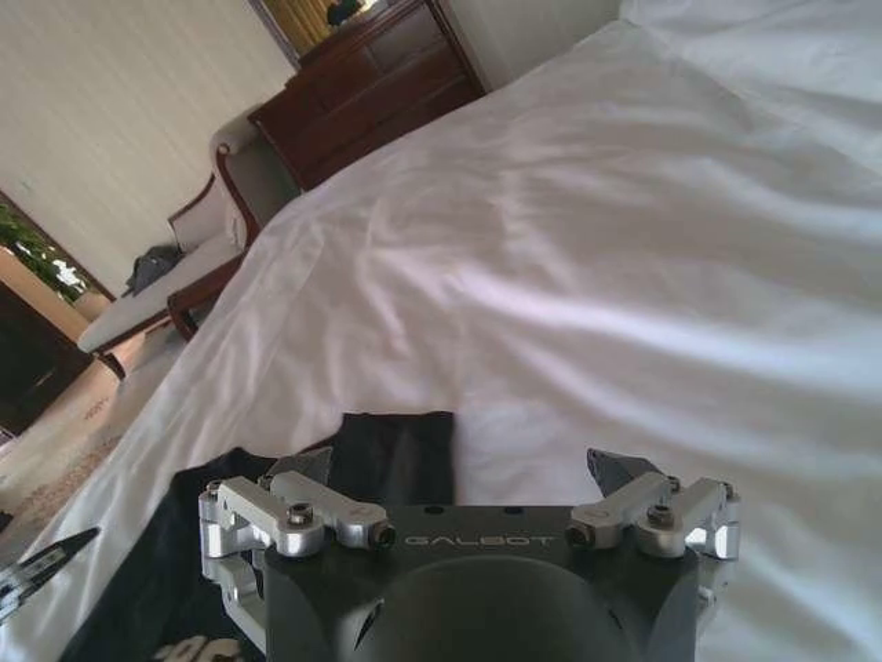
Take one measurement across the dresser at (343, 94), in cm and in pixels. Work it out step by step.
Actual size ≈ 113.8 cm
Edges: (266, 137), (453, 35)
Size in the image = sqrt((453 - 266)^2 + (137 - 35)^2) = 213 px
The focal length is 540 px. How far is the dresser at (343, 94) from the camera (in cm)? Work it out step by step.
Depth = focal length * actual size / size in the image = 540 * 113.8 / 213 = 288.5 cm
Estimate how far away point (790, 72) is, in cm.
55.0
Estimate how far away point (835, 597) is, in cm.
23.5
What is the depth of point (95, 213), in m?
3.812
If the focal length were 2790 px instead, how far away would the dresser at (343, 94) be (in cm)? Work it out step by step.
Depth = focal length * actual size / size in the image = 2790 * 113.8 / 213 = 1490.6 cm
